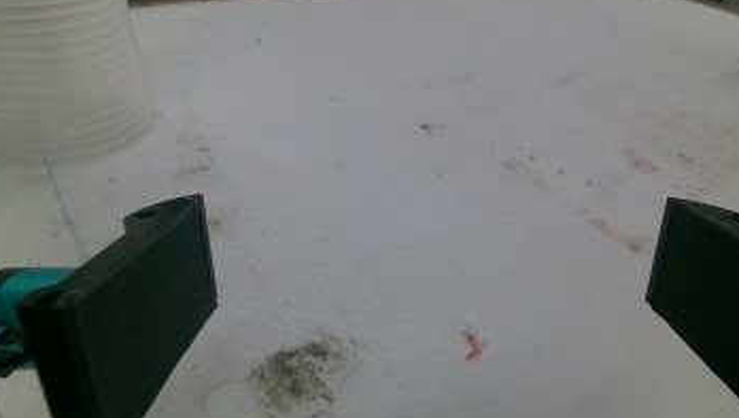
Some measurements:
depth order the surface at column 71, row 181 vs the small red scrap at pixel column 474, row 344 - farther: the surface at column 71, row 181
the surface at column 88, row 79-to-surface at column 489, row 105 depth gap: 8.5 cm
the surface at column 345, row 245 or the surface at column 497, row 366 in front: the surface at column 497, row 366
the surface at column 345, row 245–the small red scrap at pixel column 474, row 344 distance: 6.0 cm
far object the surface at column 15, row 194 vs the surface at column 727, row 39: the surface at column 727, row 39
